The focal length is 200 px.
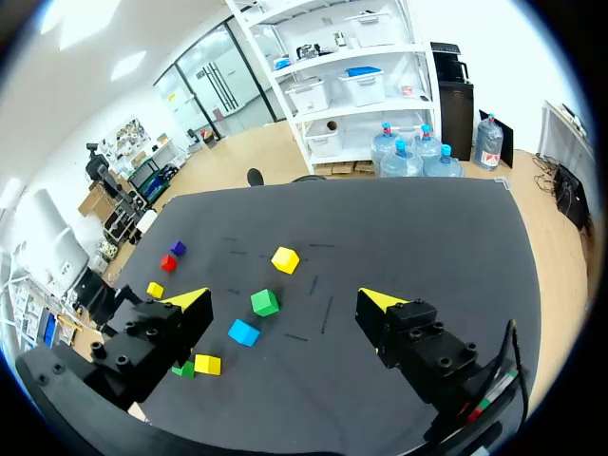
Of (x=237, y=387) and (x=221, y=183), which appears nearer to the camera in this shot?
(x=237, y=387)

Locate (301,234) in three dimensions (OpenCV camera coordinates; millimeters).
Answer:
(22, 26, 378)

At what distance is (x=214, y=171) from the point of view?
2.98 m

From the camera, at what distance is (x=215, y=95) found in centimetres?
314.6

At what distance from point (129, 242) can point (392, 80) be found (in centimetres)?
399.9

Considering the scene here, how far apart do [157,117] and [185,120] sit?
812 mm

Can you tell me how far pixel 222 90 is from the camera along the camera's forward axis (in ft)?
9.97

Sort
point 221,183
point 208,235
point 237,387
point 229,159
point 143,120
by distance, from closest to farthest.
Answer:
point 237,387, point 208,235, point 221,183, point 229,159, point 143,120

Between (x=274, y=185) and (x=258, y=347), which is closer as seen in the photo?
(x=258, y=347)

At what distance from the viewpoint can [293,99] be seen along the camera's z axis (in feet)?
4.22

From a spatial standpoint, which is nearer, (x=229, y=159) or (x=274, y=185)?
(x=274, y=185)

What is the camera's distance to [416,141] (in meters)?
0.96

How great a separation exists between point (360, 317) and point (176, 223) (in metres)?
0.68

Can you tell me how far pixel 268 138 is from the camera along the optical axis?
9.849ft

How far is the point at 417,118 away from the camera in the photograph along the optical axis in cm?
118.1

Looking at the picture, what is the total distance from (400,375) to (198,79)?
4447 mm

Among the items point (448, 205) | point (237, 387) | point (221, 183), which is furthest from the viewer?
point (221, 183)

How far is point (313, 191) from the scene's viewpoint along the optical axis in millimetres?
453

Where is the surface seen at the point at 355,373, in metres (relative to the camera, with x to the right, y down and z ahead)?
(0.081, 0.190, 0.185)

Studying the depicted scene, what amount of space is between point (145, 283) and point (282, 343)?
1.558ft

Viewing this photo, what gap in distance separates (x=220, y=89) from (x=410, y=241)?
4.01 m

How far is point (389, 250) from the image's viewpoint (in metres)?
0.28

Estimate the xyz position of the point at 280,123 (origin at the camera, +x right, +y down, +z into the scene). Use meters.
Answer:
(-0.171, -1.767, 3.335)
